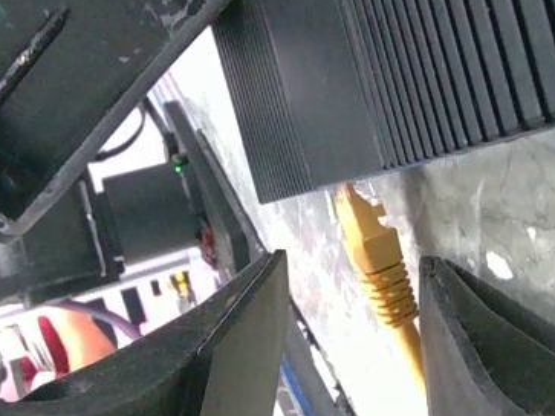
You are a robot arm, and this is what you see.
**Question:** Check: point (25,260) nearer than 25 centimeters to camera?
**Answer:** No

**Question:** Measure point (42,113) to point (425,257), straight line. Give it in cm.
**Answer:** 9.6

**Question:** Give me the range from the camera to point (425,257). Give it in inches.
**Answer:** 5.4

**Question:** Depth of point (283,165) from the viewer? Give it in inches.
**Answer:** 5.7

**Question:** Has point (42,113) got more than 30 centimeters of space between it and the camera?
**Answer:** No

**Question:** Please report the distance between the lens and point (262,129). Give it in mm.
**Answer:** 152

